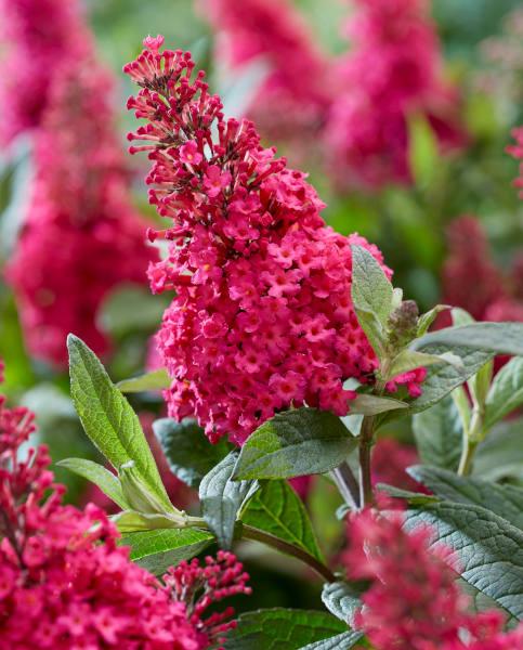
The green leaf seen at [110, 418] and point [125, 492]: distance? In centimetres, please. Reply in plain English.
Going straight from the green leaf seen at [110, 418] to point [125, 492] covers 2.5 cm.
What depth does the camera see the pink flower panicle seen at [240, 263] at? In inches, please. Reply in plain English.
From the viewpoint of this photo, the pink flower panicle seen at [240, 263] is 16.9 in away.
